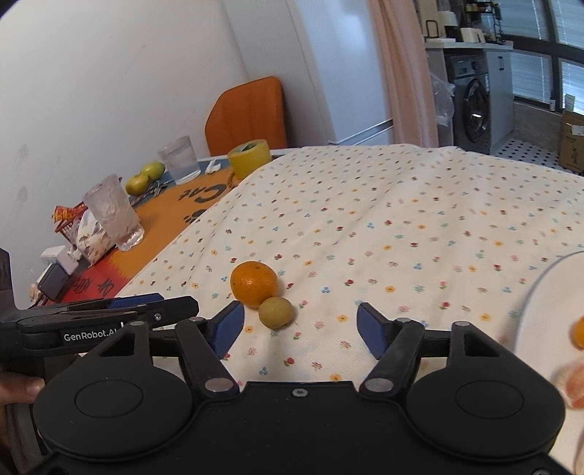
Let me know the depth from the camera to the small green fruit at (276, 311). 20.9 cm
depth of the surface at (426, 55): 88.1 cm
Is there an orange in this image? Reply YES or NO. YES
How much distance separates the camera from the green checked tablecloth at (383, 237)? I don't see any green checked tablecloth in this image.
